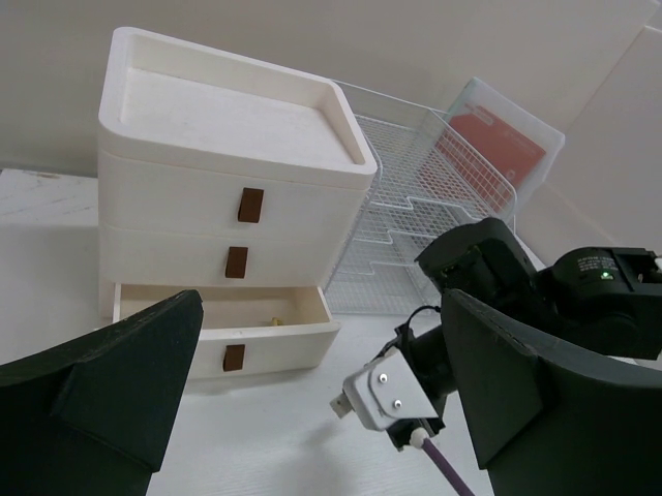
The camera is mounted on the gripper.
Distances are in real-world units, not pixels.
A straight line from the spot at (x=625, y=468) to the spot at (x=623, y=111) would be 102cm long.
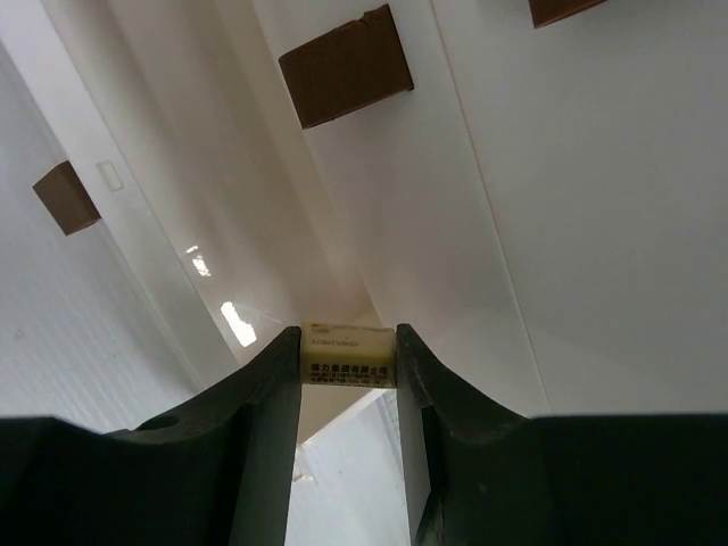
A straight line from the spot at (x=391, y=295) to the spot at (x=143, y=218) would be 9cm long.
